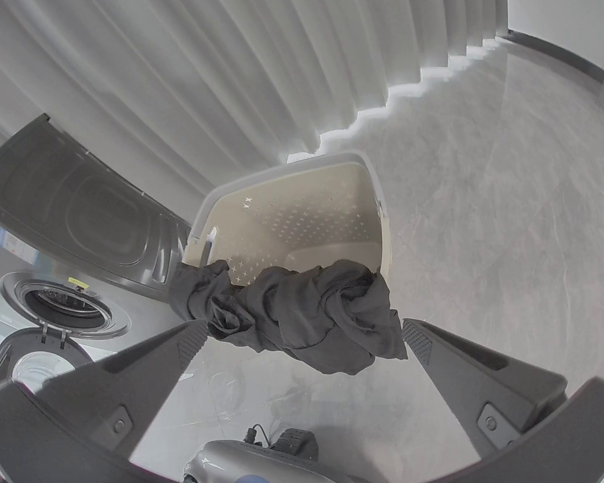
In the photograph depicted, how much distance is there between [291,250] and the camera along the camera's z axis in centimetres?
69.3

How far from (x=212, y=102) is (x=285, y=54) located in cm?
29.6

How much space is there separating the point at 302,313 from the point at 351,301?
5.6 cm

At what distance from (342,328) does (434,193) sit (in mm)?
556

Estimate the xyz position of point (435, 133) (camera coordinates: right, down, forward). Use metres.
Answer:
(0.511, -0.399, 0.647)

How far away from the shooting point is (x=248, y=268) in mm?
551

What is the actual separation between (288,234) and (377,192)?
0.377 meters

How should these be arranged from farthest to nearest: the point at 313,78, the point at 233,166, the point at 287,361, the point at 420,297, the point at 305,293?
1. the point at 233,166
2. the point at 313,78
3. the point at 287,361
4. the point at 420,297
5. the point at 305,293

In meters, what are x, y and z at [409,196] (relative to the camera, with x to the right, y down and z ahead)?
(0.339, -0.135, 0.605)

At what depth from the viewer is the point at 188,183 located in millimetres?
791

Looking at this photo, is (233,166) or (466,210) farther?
(233,166)

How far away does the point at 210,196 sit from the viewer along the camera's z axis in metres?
0.448

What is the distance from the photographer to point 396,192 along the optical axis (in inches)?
24.96

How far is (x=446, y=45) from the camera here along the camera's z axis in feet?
2.007

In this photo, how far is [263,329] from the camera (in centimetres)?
29.4

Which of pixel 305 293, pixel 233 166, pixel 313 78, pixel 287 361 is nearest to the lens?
pixel 305 293

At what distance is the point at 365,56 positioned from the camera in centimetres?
60.4

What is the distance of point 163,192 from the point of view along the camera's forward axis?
713 mm

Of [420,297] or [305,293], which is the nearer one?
[305,293]

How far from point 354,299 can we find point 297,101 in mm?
717

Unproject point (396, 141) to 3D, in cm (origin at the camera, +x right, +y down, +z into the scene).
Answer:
(36.8, -38.0, 71.5)

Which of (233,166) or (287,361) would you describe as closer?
(287,361)

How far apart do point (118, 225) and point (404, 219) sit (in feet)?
2.772
